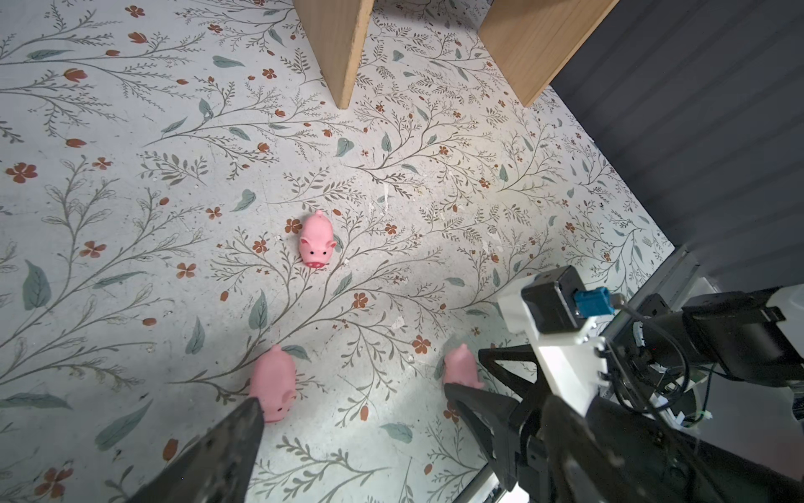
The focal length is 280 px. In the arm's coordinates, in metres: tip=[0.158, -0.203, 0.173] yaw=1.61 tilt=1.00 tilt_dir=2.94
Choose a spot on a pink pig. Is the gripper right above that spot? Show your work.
Pink pig: pixel (272, 378)
Spot straight below the gripper: (329, 415)
Offset right in the image ~ -0.046 m
Offset up in the image ~ 0.022 m
Image right, in the arm's axes = (cos(yaw), sin(yaw)) = (cos(1.61), sin(1.61)) = (-0.039, 0.999)
Image up, in the arm's axes = (-sin(yaw), cos(yaw)) = (-0.999, -0.039)
Move = offset right * image right + offset up * image up = -0.046 * (-0.039, 0.999) + 0.022 * (-0.999, -0.039) = (-0.020, -0.047) m
New position = tip + move = (0.158, -0.203) + (-0.020, -0.047) = (0.138, -0.250) m
Length of the move = sqrt((-0.020)**2 + (-0.047)**2) = 0.051 m
Lined up (within 0.02 m)? 0.051 >= 0.02, so no
